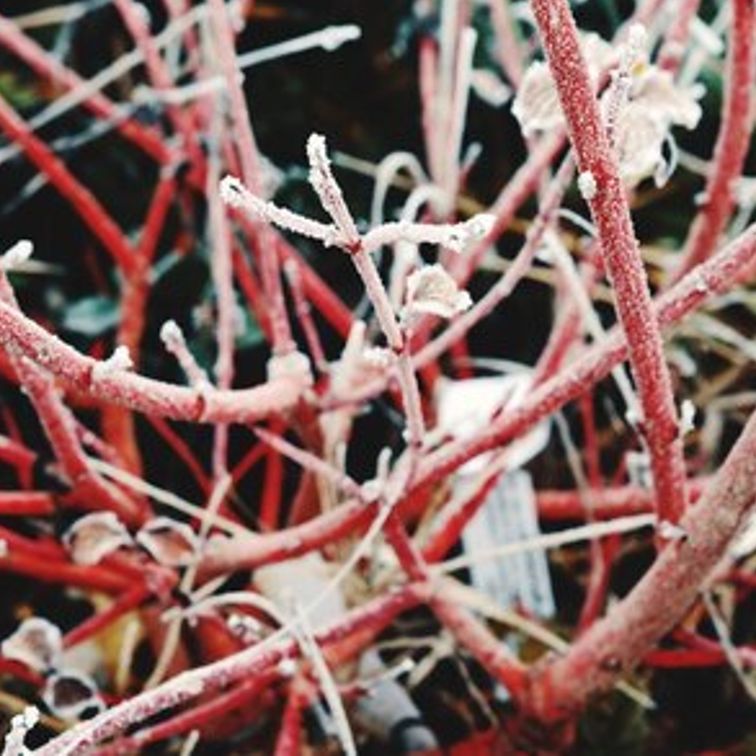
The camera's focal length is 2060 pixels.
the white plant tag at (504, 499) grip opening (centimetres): 2.2
